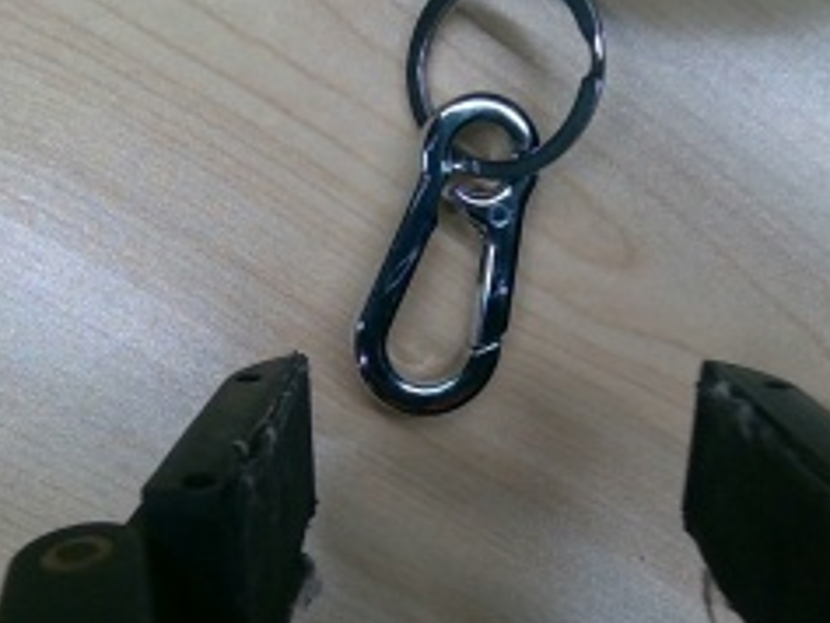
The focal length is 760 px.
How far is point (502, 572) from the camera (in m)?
0.13
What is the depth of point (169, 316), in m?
0.12
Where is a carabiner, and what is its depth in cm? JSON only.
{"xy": [495, 201], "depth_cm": 11.3}
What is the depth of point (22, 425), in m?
0.12
